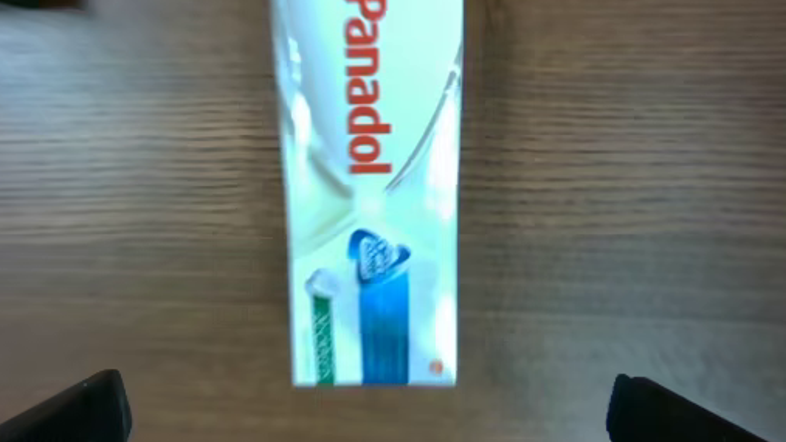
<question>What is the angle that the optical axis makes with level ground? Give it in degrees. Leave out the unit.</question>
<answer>76</answer>
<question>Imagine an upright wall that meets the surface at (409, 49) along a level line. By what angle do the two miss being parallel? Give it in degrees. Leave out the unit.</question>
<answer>87</answer>
